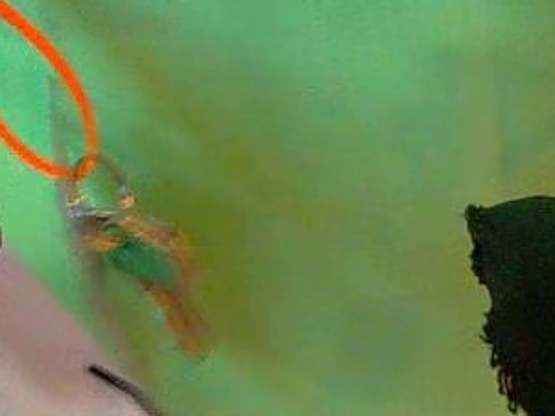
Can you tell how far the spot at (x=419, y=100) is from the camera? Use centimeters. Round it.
12
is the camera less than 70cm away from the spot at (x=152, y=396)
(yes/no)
yes
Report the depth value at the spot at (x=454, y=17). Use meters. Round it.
0.11
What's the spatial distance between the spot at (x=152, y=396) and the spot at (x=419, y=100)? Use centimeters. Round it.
23
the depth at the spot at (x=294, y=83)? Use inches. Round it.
5
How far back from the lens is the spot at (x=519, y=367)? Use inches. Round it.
4
